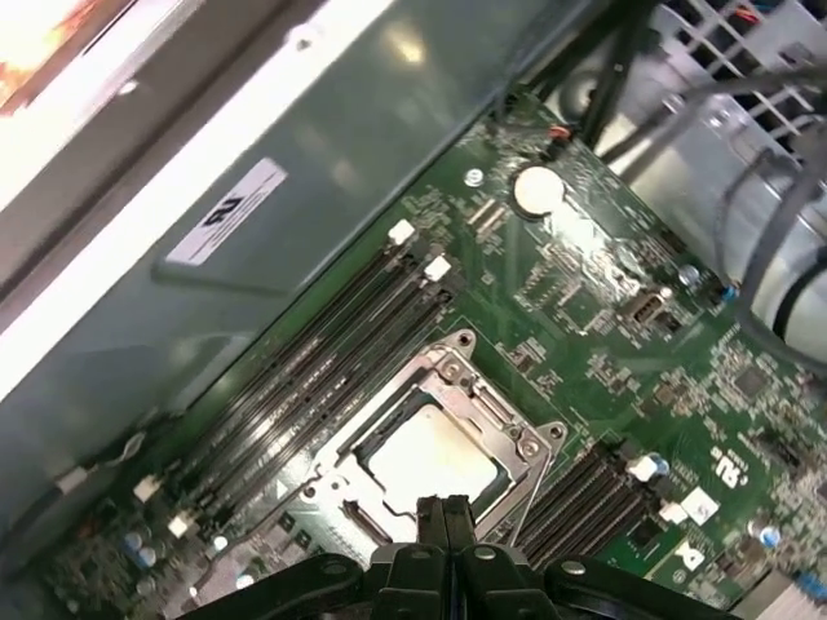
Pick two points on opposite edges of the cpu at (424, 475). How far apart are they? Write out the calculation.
Actual span ≈ 4.3 cm
Edges: (392, 508), (464, 436)
Span in pixels = √((464 − 392)² + (508 − 436)²) = 102 px
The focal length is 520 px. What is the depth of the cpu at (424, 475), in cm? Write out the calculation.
Distance from the camera = focal length × actual span / span in pixels = 520 × 4.3 / 102 = 21.9 cm
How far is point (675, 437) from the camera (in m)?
0.219
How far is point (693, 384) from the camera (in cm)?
21.9
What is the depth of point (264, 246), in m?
0.144
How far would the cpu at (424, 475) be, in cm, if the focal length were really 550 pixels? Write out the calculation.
Distance from the camera = focal length × actual span / span in pixels = 550 × 4.3 / 102 = 23.2 cm
